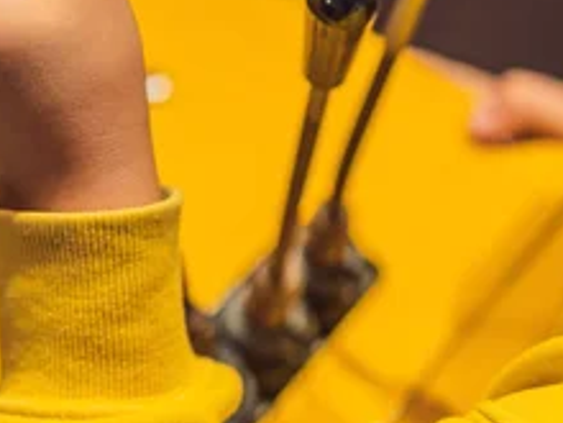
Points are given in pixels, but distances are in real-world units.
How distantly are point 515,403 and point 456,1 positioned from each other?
30.1 inches

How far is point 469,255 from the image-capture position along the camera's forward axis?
0.72 metres

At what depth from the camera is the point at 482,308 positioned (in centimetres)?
71

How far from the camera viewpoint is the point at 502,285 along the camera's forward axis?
0.71 meters

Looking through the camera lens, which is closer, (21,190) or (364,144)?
(21,190)

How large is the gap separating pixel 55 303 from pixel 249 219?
0.21m

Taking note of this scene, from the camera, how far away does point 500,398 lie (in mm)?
493

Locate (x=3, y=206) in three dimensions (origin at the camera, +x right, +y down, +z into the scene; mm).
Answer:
(-87, -2, 535)

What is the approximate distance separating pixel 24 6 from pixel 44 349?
110mm

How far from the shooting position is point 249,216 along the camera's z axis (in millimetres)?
721

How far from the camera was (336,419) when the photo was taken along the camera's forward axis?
0.68 meters

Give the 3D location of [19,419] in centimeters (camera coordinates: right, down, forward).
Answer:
(-8, 6, 52)

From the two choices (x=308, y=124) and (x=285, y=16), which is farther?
(x=285, y=16)

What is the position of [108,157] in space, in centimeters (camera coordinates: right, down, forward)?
(-5, -2, 52)

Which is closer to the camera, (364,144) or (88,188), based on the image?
(88,188)

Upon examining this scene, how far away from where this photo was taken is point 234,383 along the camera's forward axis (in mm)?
568

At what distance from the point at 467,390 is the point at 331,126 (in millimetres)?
132

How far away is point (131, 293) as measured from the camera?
1.72 ft

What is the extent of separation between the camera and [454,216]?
29.0 inches

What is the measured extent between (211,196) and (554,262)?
0.49 feet

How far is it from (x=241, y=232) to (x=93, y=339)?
20 cm
